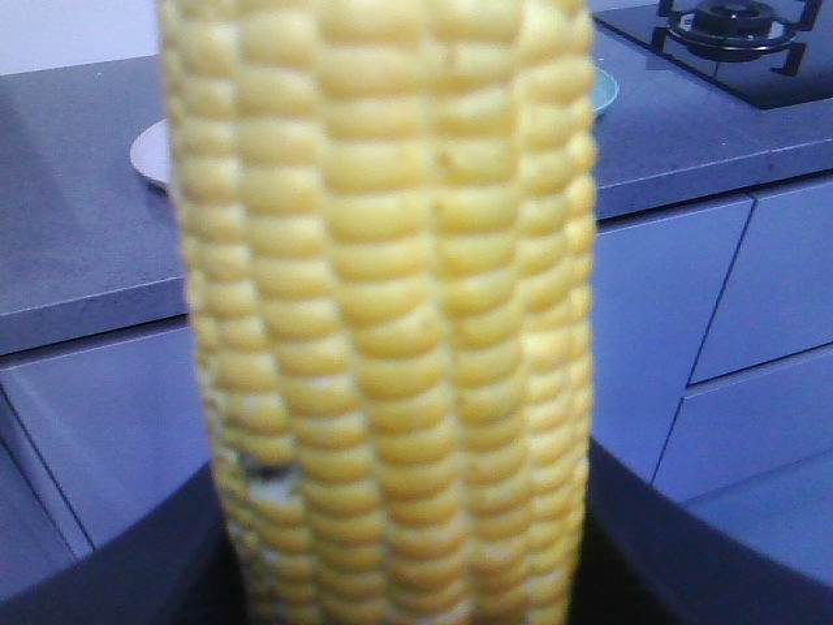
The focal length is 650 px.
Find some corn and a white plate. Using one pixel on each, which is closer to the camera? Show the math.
Corn: pixel (383, 189), depth ≈ 6.5 cm
White plate: pixel (149, 150), depth ≈ 72.4 cm
Compare the depths: 6.5 < 72.4
Closer to the camera: corn
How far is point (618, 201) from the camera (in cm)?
70.9
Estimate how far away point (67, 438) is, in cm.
65.0
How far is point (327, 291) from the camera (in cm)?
6.8
